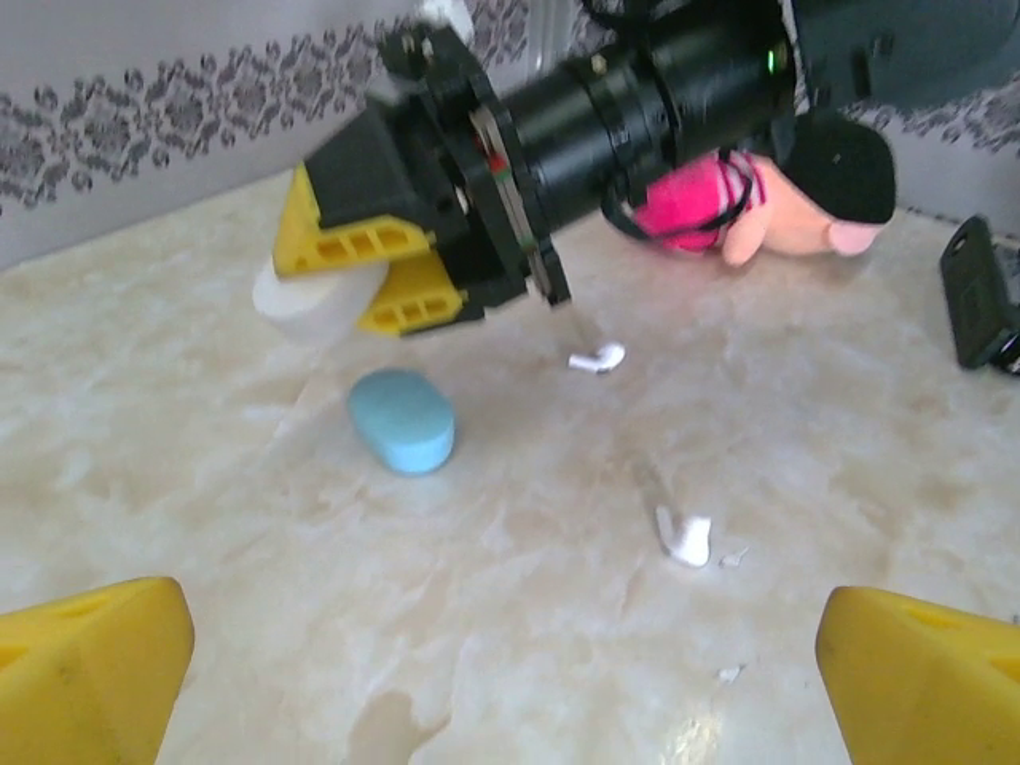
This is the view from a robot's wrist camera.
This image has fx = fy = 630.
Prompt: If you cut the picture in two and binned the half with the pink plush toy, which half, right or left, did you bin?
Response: Right

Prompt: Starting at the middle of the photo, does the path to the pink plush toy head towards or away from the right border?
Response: Towards

